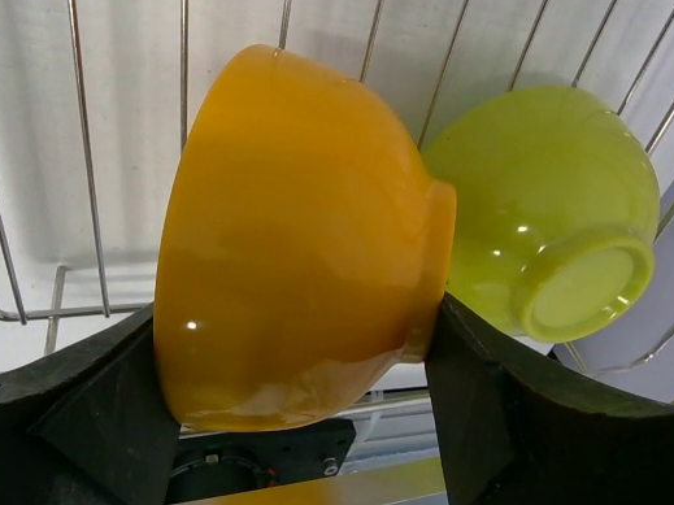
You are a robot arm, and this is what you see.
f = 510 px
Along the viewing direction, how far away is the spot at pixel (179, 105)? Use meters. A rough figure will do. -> 0.18 m
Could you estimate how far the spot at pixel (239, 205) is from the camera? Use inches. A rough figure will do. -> 4 in
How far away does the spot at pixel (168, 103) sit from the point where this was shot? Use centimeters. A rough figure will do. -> 18 cm
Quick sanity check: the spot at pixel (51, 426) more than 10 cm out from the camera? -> no
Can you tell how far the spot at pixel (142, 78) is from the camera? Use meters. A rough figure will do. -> 0.17 m
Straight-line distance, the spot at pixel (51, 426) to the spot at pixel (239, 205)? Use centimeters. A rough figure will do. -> 5 cm
